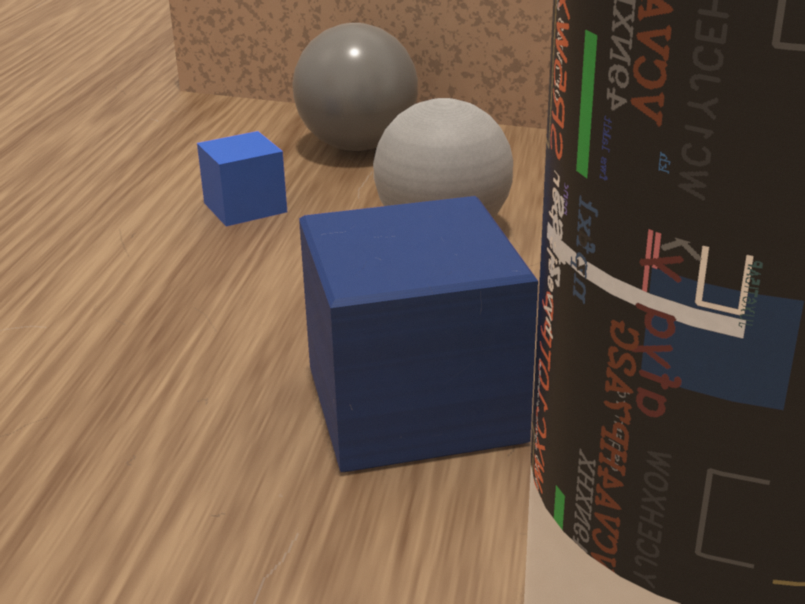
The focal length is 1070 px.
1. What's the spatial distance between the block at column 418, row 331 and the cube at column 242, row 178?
5.1 inches
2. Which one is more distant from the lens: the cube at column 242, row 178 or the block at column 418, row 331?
The cube is more distant.
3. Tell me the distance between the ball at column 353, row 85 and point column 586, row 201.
Roughly 9.3 inches.
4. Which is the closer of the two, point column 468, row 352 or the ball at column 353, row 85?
Point column 468, row 352 is closer to the camera.
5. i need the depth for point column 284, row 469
Point column 284, row 469 sits about 8.7 inches away.
